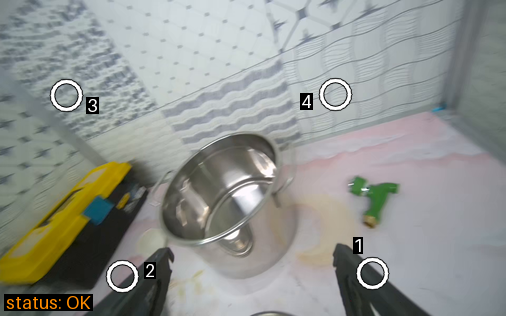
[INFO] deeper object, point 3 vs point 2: point 3
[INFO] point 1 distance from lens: 7.1 cm
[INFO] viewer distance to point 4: 51.0 cm
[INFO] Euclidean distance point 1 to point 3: 86.4 cm
